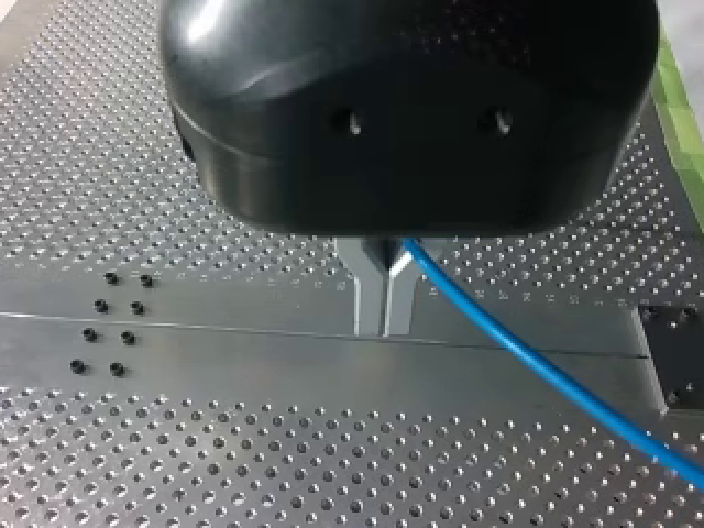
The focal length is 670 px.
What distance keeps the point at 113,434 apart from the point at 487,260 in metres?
0.344

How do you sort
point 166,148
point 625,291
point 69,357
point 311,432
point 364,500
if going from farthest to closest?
1. point 166,148
2. point 625,291
3. point 69,357
4. point 311,432
5. point 364,500

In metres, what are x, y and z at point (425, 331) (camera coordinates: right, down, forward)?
(0.060, 0.055, 0.548)

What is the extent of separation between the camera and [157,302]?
55.6cm

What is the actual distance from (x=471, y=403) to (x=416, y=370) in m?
0.049

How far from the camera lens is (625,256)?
2.013 ft

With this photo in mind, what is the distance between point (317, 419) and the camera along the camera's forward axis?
489 mm

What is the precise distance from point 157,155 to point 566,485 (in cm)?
48.9

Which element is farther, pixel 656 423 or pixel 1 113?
pixel 1 113

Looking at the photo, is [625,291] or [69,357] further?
[625,291]

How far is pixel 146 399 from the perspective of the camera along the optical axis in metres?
0.494

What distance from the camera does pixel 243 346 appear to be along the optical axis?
52.9 cm

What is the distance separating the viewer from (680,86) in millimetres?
804

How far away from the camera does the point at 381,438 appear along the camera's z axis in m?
0.480

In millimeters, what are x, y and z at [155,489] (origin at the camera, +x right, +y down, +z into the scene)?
(-134, 153, 448)

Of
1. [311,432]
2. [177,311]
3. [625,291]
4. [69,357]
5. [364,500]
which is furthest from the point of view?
[625,291]

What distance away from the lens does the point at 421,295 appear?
22.60 inches

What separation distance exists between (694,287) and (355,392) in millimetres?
318

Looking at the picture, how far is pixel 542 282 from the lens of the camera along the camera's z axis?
589 millimetres

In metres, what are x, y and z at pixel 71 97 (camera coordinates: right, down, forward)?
(-0.311, -0.184, 0.744)

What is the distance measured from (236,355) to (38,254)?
212mm

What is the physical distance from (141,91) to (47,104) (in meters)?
0.102
